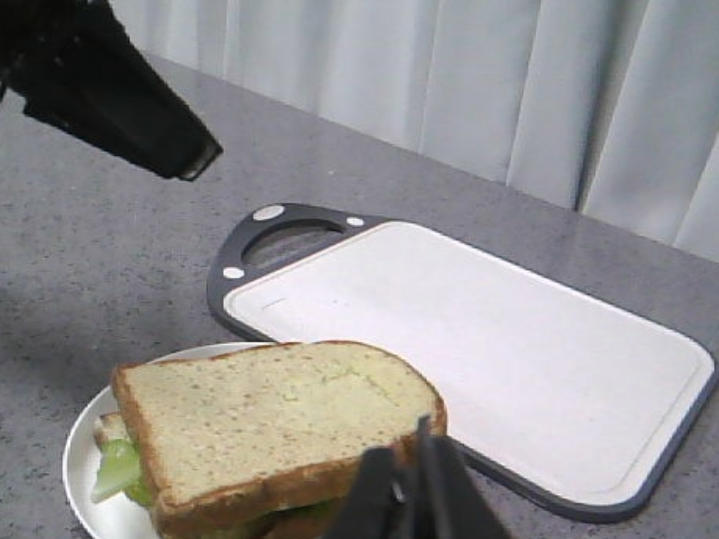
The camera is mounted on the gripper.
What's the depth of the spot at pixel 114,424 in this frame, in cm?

39.5

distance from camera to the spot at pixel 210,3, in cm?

102.2

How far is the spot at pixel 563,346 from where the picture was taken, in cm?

54.9

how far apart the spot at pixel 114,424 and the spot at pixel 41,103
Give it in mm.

158

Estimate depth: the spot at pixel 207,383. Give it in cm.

37.4

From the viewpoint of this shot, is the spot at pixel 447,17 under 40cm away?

no

